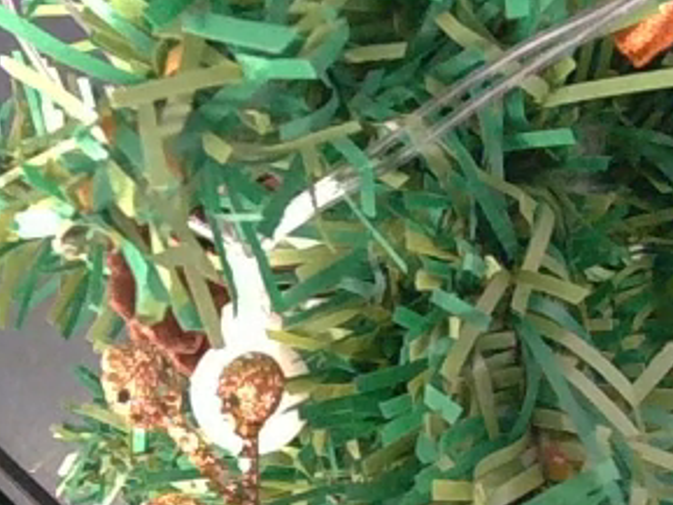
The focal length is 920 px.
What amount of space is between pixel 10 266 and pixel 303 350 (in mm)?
74

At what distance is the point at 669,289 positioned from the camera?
0.459ft

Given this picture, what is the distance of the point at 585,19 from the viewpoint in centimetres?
9.4

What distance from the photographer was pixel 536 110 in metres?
0.11

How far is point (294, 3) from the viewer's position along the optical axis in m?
0.07

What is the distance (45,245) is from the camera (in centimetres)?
15.7

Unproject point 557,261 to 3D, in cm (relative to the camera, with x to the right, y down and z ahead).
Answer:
(2.5, 0.1, 10.9)

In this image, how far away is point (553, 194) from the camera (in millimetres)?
116

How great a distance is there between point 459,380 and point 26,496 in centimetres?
36.9

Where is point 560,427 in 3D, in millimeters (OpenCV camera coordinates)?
(22, 18, 95)

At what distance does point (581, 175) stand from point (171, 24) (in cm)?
6.9

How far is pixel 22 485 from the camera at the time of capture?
415 millimetres

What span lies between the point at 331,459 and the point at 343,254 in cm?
2.5

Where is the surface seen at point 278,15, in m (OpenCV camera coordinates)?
(-0.005, -0.019, 0.074)

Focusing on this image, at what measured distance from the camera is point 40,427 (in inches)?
16.17

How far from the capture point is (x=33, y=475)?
41.2cm

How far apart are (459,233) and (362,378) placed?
0.02 meters
